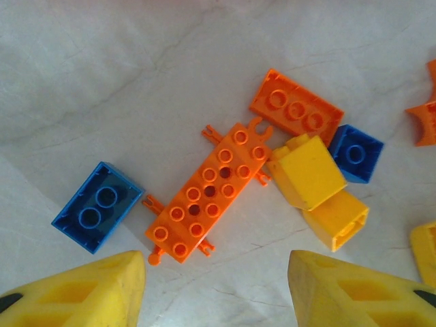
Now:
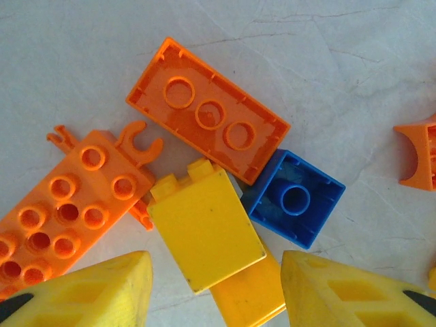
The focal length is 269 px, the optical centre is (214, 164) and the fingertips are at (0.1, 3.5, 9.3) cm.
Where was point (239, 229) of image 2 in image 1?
[330, 169]
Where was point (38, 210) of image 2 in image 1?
[213, 169]
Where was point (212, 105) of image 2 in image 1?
[297, 105]
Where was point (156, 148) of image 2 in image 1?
[269, 131]
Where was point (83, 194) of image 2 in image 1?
[235, 160]
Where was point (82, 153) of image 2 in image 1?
[235, 135]
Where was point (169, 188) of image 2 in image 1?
[286, 150]
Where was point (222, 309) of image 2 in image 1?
[321, 224]
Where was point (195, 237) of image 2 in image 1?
[306, 175]
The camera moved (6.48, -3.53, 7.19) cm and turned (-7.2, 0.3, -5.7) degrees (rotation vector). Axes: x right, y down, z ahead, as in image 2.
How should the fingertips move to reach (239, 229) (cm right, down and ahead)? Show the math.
In image 1: (330, 169)
Lens distortion: small
Without the rotation = (330, 169) rotated by (7.2, -0.3, 5.7) degrees = (329, 147)
Parallax in x = 329 - 239 = 90 px
Pixels from centre = 329 - 214 = 115 px
Depth = (focal length × move right - pixels from centre × move ahead) / parallax = (269 × 6.48 - 115 × 7.19) / 90 = (1743.12 - 826.85) / 90 = 916.27 / 90 = 10.2 cm
Right of the camera = (x - centre x) × depth / focal length = (239 - 214) × 10.2 / 269 = 0.9 cm
Down from the camera = (y - centre y) × depth / focal length = (229 - 164) × 10.2 / 269 = 2.5 cm
From the fingertips = (right, down, depth) - fingertips = (0.9, 2.5, 10.2) - (0.1, 3.5, 9.3) = (0.8, -1.0, 0.9) cm
If I closed now, would that point be between the fingertips? maybe
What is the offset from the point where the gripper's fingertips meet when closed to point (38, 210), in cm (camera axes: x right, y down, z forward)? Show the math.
In image 1: (213, 169)
Lens distortion: small
Without the rotation = (213, 169) rotated by (7.2, -0.3, 5.7) degrees = (213, 135)
Parallax in x = 213 - 38 = 175 px
Pixels from centre = 213 - 214 = -1 px
Depth = (focal length × move right - pixels from centre × move ahead) / parallax = (269 × 6.48 - (-1) × 7.19) / 175 = (1743.12 - (-7.19)) / 175 = 1750.31 / 175 = 10.0 cm
Right of the camera = (x - centre x) × depth / focal length = (38 - 214) × 10.0 / 269 = -6.5 cm
Down from the camera = (y - centre y) × depth / focal length = (210 - 164) × 10.0 / 269 = 1.7 cm
From the fingertips = (right, down, depth) - fingertips = (-6.5, 1.7, 10.0) - (0.1, 3.5, 9.3) = (-6.6, -1.8, 0.7) cm
If I closed now, would that point be between the fingertips? no
